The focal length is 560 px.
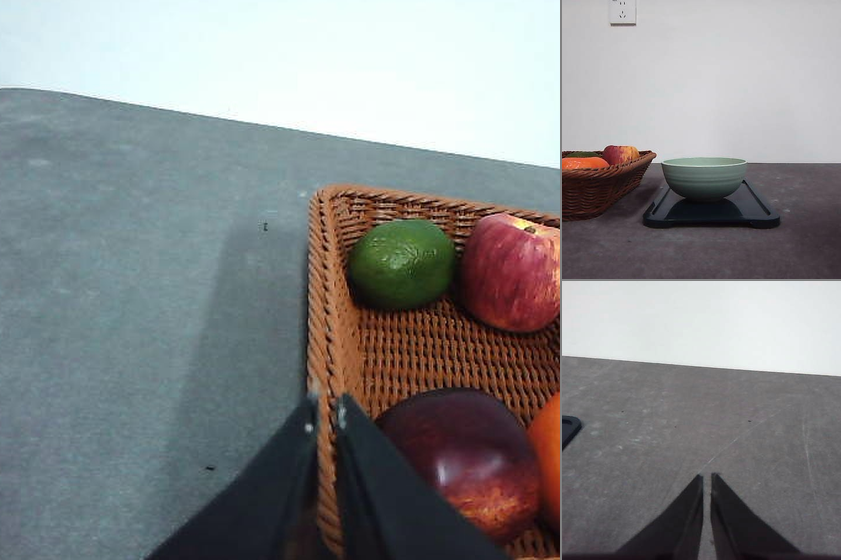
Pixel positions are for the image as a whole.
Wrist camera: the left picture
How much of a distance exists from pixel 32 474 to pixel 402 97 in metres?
0.59

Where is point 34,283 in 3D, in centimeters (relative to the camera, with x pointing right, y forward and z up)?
(-15.5, 37.3, -0.2)

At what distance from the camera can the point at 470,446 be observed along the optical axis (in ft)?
0.64

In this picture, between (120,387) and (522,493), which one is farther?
(120,387)

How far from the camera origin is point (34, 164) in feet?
1.74

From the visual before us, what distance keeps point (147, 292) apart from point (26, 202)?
6.24 inches

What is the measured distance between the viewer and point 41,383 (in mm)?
300

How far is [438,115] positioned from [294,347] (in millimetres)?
469

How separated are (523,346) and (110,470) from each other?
0.25m

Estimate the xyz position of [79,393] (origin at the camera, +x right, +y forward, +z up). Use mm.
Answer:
(-101, 296, -57)

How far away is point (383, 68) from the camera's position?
668mm

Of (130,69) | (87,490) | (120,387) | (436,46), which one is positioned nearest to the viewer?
(87,490)

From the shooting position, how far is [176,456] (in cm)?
26.7

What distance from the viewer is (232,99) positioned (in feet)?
2.30

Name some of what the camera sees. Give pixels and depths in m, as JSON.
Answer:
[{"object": "red-and-yellow apple", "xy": [517, 273], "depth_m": 0.324}, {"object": "deep purple-red plum-like fruit", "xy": [468, 456], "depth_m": 0.193}]

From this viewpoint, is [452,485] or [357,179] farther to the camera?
[357,179]

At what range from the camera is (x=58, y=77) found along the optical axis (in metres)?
0.70

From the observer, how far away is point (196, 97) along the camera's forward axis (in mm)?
704
